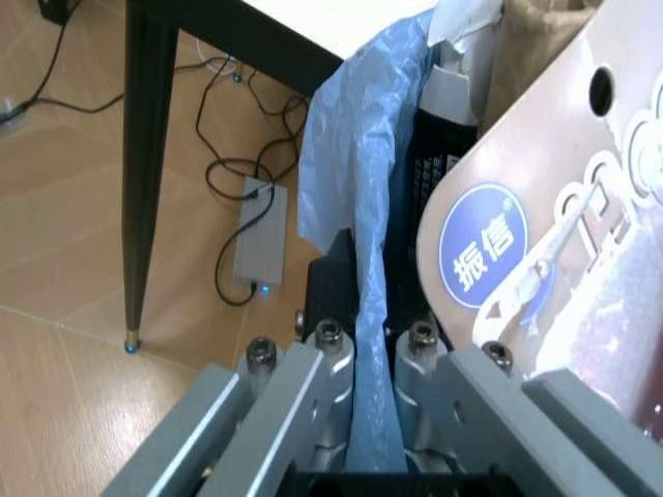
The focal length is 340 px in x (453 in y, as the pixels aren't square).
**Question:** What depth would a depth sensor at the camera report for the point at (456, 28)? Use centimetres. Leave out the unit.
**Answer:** 13.2

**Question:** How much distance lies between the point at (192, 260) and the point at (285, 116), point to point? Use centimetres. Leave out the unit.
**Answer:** 53.2

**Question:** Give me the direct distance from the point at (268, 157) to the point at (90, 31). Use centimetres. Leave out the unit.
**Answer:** 61.8

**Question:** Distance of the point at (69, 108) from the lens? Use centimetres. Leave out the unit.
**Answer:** 93.8

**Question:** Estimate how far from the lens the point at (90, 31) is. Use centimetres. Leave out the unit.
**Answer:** 104.1

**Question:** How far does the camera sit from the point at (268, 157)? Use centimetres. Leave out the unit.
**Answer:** 112.7

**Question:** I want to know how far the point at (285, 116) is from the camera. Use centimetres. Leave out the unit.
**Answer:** 121.7

